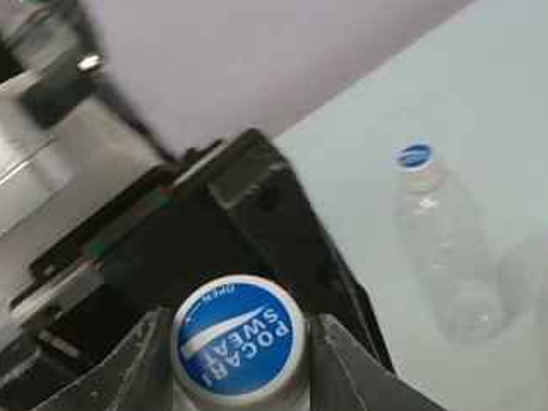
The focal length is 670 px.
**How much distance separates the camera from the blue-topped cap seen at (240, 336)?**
12.1 centimetres

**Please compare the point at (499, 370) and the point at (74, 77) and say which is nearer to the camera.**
the point at (74, 77)

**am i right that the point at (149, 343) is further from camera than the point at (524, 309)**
nope

